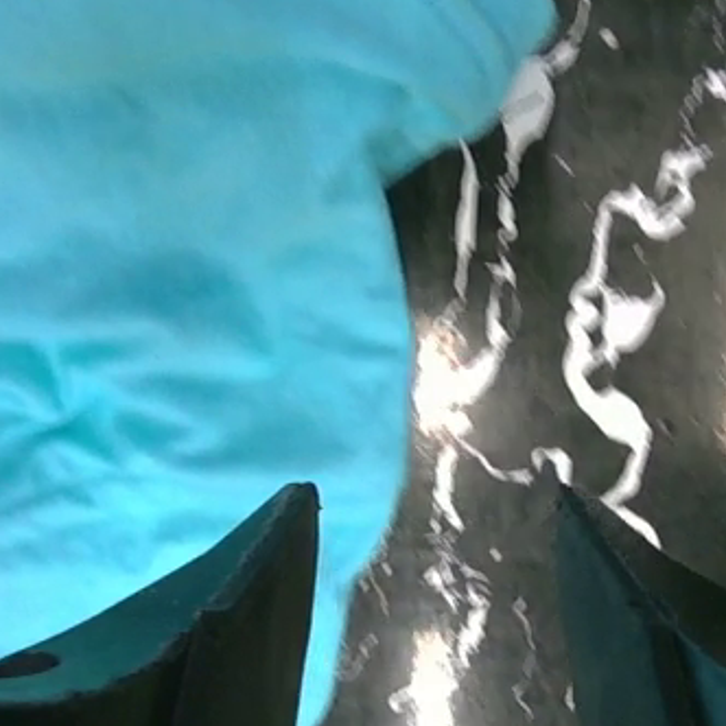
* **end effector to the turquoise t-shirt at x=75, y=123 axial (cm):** 6.1
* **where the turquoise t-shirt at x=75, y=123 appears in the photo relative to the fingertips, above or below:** above
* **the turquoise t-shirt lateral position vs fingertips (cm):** 6.7 to the left
